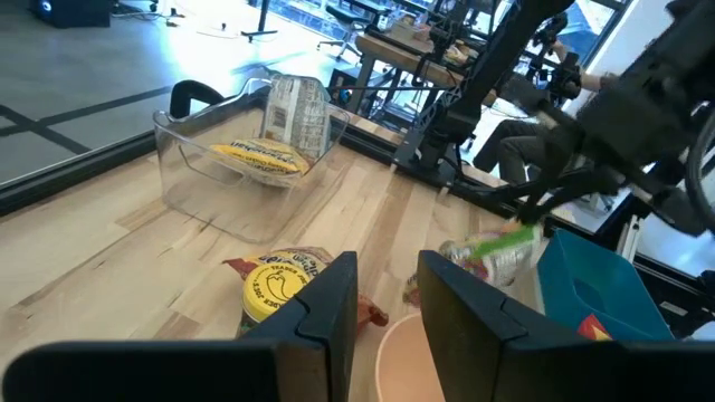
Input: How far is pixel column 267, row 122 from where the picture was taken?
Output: I'd estimate 21.9in.
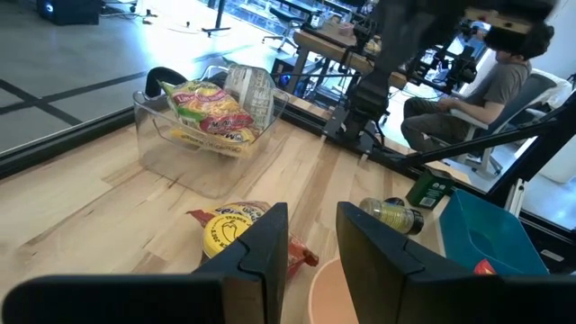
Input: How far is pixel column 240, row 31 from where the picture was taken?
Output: I'd estimate 183.8in.
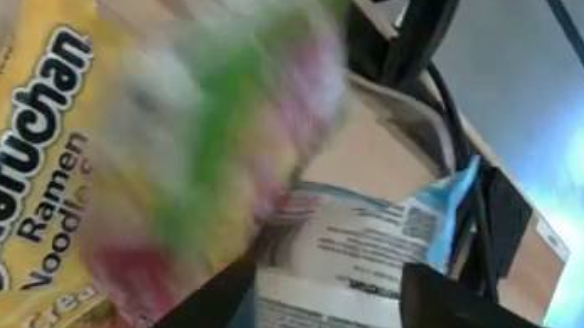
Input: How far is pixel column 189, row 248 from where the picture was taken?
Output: I'd estimate 7.2in.
